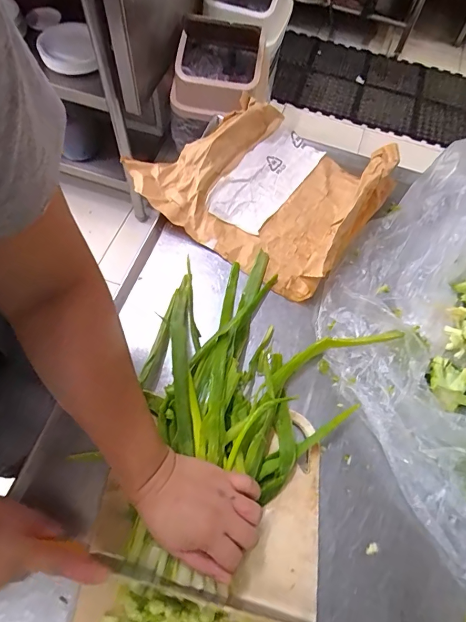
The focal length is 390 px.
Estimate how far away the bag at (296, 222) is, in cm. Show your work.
Edge pixels: (122, 157), (319, 281)
Real span ≈ 34.6 cm
Span in the image = sqrt((319 - 122)^2 + (281 - 157)^2) = 233 px
Depth = focal length * real span / span in the image = 390 * 34.6 / 233 = 57.9 cm
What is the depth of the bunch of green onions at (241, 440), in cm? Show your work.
Edge pixels: (275, 278), (131, 528)
Real span ≈ 33.2 cm
Span in the image = sqrt((275 - 131)^2 + (528 - 278)^2) = 289 px
Depth = focal length * real span / span in the image = 390 * 33.2 / 289 = 44.8 cm
